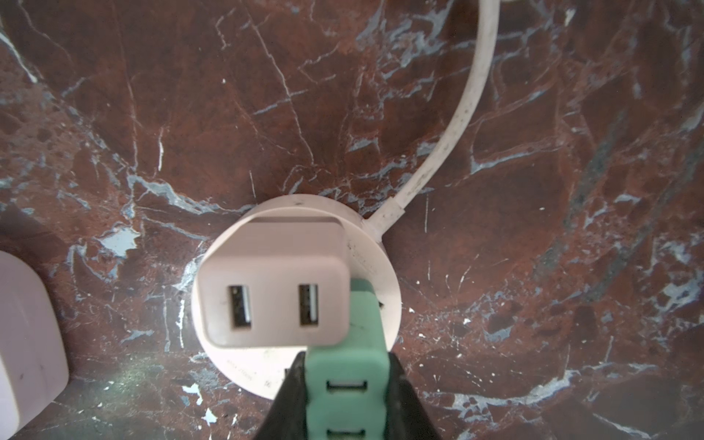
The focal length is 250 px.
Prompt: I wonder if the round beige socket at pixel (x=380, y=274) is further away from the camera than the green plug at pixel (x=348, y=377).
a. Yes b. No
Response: a.

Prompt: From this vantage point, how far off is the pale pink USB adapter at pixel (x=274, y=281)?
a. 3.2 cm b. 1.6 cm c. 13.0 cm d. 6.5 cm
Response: d.

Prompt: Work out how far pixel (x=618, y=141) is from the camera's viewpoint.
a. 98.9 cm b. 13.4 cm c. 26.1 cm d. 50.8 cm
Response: b.

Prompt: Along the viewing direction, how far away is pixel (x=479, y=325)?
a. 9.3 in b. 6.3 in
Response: b.

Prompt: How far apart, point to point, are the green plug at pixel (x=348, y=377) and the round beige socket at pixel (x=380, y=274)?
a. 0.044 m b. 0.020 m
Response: a.

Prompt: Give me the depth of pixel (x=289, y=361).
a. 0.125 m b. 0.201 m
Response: a.

